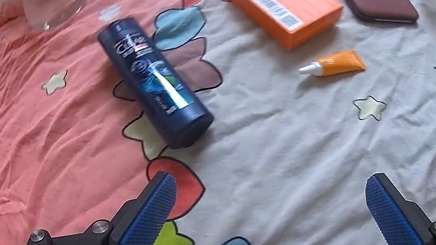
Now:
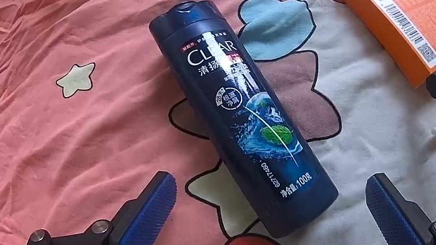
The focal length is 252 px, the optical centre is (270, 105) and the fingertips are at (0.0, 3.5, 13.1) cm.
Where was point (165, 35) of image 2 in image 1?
[105, 42]
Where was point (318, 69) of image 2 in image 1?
[206, 47]
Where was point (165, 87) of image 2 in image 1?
[110, 74]
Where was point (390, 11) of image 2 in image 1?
out of view
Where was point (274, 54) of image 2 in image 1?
[176, 44]
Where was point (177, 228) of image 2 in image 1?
[118, 159]
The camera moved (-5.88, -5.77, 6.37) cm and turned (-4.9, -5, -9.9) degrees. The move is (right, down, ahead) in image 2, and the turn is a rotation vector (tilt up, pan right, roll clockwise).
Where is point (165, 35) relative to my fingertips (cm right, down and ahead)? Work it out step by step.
In image 1: (105, 42)
Lens distortion: too large to triangulate
Estimated depth ≈ 12.3 cm
Right of the camera ≈ -5.7 cm
Down from the camera ≈ -3.8 cm
Offset = (right, down, depth) - fingertips = (-5.7, -3.8, 12.3) - (0.0, 3.5, 13.1) = (-5.7, -7.3, -0.8) cm
Would the fingertips close on that exact spot? no
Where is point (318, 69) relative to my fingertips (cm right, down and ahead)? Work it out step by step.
In image 1: (206, 47)
Lens distortion: small
Corrected for the turn = (206, 47) rotated by (4.9, 5, 9.9) degrees = (240, 17)
Shift in x = 240 - 318 = -78 px
Pixels from centre = 240 - 270 = -30 px
Depth = (focal length * move right - pixels from centre * move ahead) / shift = (252 * (-5.88) - (-30) * 6.37) / (-78) = (-1481.76 - (-191.1)) / (-78) = -1290.66 / (-78) = 16.5 cm
Right of the camera ≈ 3.2 cm
Down from the camera ≈ -2.5 cm
Offset = (right, down, depth) - fingertips = (3.2, -2.5, 16.5) - (0.0, 3.5, 13.1) = (3.2, -6.0, 3.4) cm
Would the fingertips close on that exact spot? no
